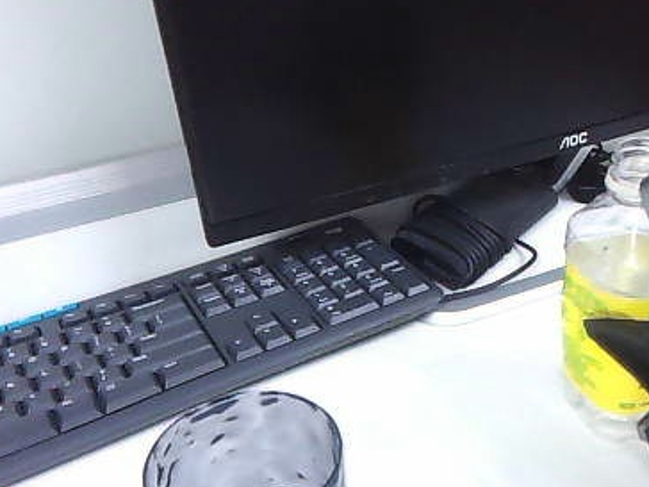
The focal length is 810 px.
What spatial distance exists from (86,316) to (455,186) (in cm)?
28.0

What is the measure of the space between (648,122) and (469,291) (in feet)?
0.628

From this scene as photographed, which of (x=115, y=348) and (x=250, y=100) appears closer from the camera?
(x=250, y=100)

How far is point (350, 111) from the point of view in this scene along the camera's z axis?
49.2 centimetres

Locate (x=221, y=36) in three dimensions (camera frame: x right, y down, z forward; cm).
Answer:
(-5.4, -11.0, 44.1)

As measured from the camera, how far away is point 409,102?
505 mm

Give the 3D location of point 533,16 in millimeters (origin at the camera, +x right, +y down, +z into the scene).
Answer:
(134, -145, 508)

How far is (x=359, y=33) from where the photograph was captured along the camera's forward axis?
469 mm

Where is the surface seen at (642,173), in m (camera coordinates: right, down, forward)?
(0.151, -0.033, 0.372)

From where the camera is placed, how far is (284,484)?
1.233 feet

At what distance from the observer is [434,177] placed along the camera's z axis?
1.776 feet

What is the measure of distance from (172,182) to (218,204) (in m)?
0.098

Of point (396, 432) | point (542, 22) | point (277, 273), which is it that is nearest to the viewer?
point (396, 432)

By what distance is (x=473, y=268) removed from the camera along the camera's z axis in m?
0.562

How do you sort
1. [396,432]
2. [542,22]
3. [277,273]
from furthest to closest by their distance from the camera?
[277,273], [542,22], [396,432]

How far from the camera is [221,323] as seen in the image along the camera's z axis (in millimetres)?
529

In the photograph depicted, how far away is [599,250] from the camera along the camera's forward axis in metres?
0.398

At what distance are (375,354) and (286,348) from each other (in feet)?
0.196

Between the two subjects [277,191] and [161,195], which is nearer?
[277,191]

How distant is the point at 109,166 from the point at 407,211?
219 mm

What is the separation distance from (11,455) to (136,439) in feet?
0.208

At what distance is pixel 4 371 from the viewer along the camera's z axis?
51.1cm
